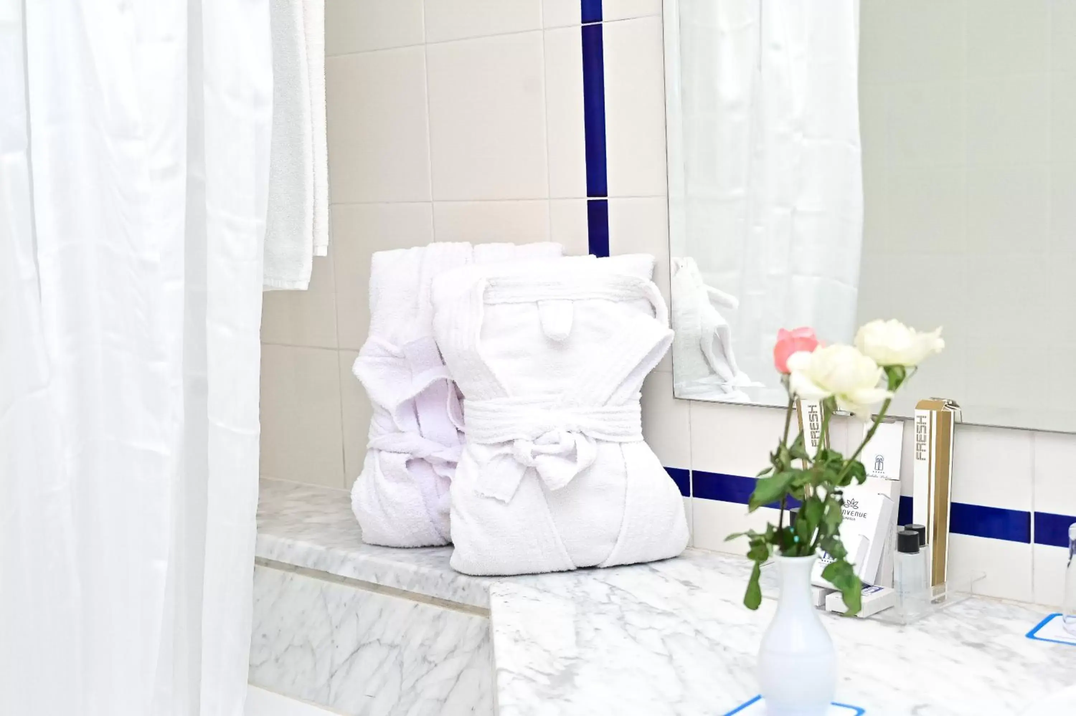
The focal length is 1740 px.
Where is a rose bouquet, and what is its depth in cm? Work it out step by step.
Position in the image: (826, 464)
Edge pixels: (753, 609), (869, 323)
Size in pixels = √((869 − 753)² + (609 − 323)²) = 309 px
Actual size ≈ 25.8 cm
Distance = focal length × actual size / size in pixels = 1740 × 25.8 / 309 = 145.3 cm
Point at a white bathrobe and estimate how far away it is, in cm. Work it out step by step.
Position in the image: (556, 415)
Edge pixels: (546, 262), (569, 568)
Size in pixels = √((569 − 546)² + (568 − 262)²) = 307 px
Actual size ≈ 33.6 cm
Distance = focal length × actual size / size in pixels = 1740 × 33.6 / 307 = 190.4 cm
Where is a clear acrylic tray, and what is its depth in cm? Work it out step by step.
Position in the image: (896, 614)
Edge pixels: (761, 586), (974, 595)
Size in pixels = √((974 − 761)² + (595 − 586)²) = 213 px
Actual size ≈ 22.2 cm
Distance = focal length × actual size / size in pixels = 1740 × 22.2 / 213 = 181.4 cm
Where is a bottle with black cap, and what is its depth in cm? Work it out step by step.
Position in the image: (909, 574)
Edge pixels: (907, 529), (912, 616)
Size in pixels = √((912 − 907)² + (616 − 529)²) = 87 px
Actual size ≈ 8.8 cm
Distance = focal length × actual size / size in pixels = 1740 × 8.8 / 87 = 176.0 cm
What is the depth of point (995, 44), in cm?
173.7
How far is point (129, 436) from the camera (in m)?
1.720
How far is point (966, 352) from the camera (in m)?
1.780
